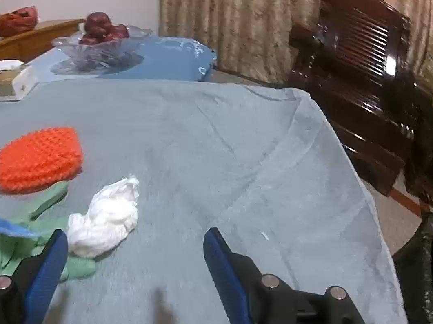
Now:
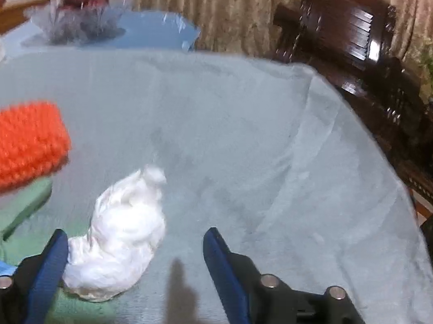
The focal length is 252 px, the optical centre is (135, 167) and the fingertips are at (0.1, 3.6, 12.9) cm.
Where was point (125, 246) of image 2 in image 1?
[106, 222]
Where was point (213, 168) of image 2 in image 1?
[190, 178]
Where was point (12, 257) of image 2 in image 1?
[34, 230]
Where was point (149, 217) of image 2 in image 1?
[126, 207]
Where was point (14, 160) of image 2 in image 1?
[42, 168]
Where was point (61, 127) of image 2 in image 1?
[77, 146]
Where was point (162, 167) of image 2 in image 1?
[149, 176]
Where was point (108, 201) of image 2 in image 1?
[100, 195]
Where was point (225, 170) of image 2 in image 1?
[200, 180]
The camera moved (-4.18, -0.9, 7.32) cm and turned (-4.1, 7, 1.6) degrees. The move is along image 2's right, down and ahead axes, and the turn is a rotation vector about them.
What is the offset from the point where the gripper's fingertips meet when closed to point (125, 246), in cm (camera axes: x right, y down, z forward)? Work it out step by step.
Match in image 1: (106, 222)
Lens distortion: small
Without the rotation = (106, 222) rotated by (4.1, -7, -1.6) degrees = (76, 206)
Shift in x = 76 - 125 = -49 px
Pixels from centre = 76 - 135 = -59 px
Depth = (focal length * move right - pixels from centre * move ahead) / shift = (252 * (-4.18) - (-59) * 7.32) / (-49) = (-1053.36 - (-431.88)) / (-49) = -621.48 / (-49) = 12.7 cm
Right of the camera: about -0.5 cm
Down from the camera: about 4.1 cm
From the fingertips = (right, down, depth) - fingertips = (-0.5, 4.1, 12.7) - (0.1, 3.6, 12.9) = (-0.6, 0.5, -0.2) cm
Between the fingers? yes
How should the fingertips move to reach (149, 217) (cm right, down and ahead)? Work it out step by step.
Match in image 1: (126, 207)
Lens distortion: small
Without the rotation = (126, 207) rotated by (4.1, -7, -1.6) degrees = (96, 190)
Shift in x = 96 - 149 = -53 px
Pixels from centre = 96 - 135 = -39 px
Depth = (focal length * move right - pixels from centre * move ahead) / shift = (252 * (-4.18) - (-39) * 7.32) / (-53) = (-1053.36 - (-285.48)) / (-53) = -767.88 / (-53) = 14.5 cm
Right of the camera = (x - centre x) * depth / focal length = (149 - 135) * 14.5 / 252 = 0.8 cm
Down from the camera = (y - centre y) * depth / focal length = (217 - 167) * 14.5 / 252 = 2.9 cm
From the fingertips = (right, down, depth) - fingertips = (0.8, 2.9, 14.5) - (0.1, 3.6, 12.9) = (0.7, -0.7, 1.6) cm
Between the fingers? no
